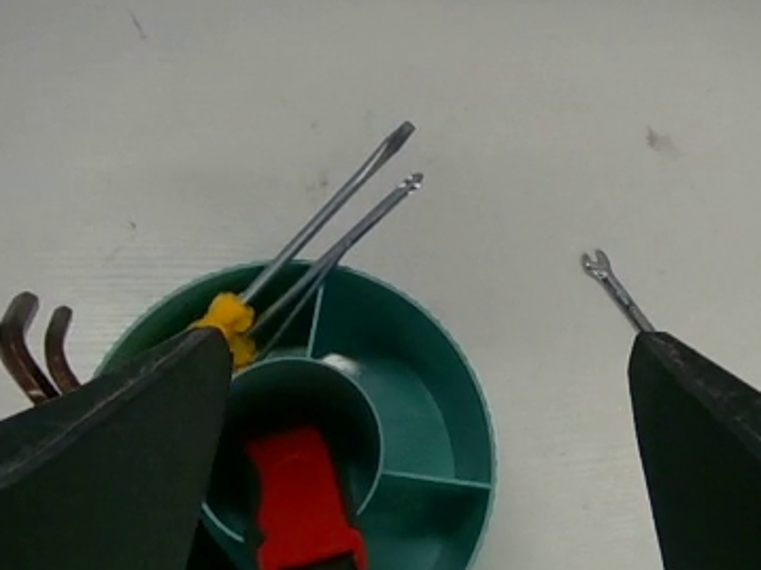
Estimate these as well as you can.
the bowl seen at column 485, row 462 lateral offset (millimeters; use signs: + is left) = -15
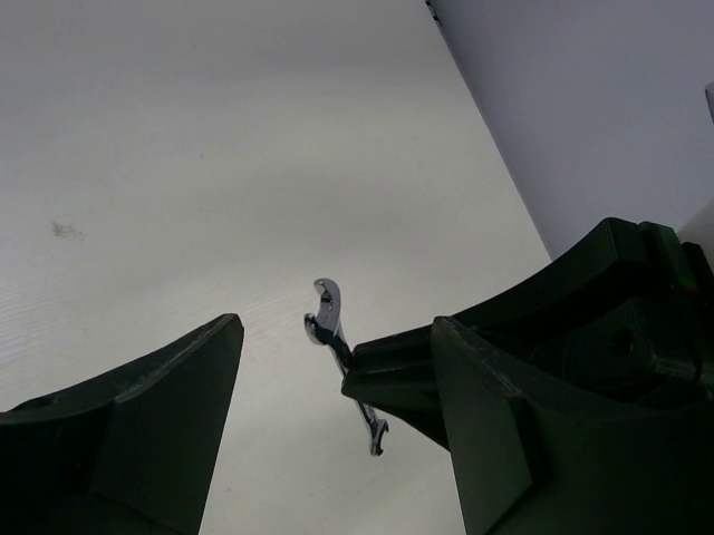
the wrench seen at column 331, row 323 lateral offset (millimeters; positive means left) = 2
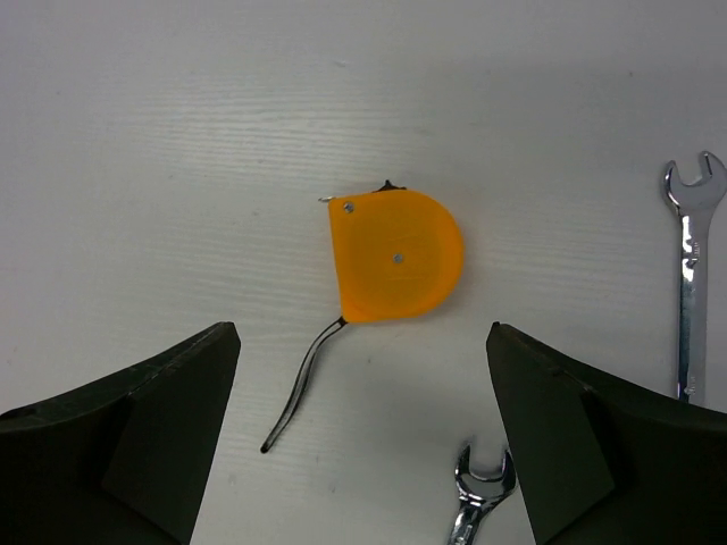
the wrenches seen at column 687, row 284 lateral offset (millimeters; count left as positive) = -141
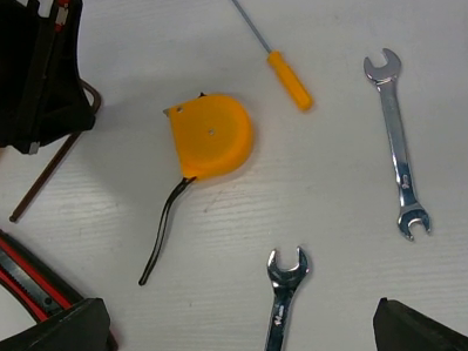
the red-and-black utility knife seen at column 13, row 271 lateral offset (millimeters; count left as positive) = 170
